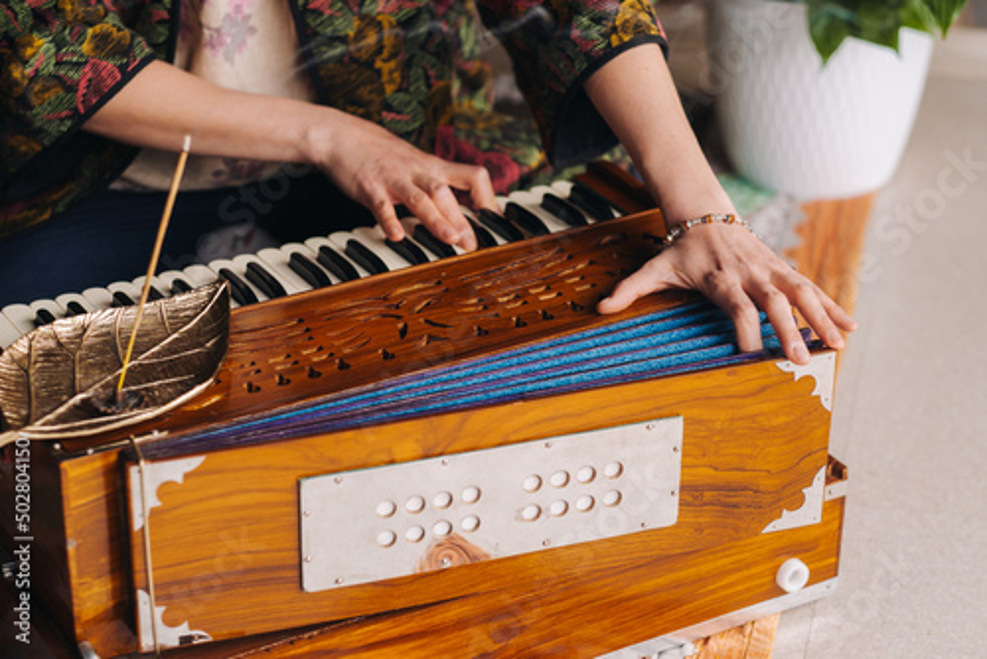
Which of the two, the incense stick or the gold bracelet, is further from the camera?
the gold bracelet
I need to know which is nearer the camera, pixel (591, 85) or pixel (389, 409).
pixel (389, 409)
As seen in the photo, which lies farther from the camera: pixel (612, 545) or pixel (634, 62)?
pixel (634, 62)
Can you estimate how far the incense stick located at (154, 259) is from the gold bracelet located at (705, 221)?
around 1.4 feet
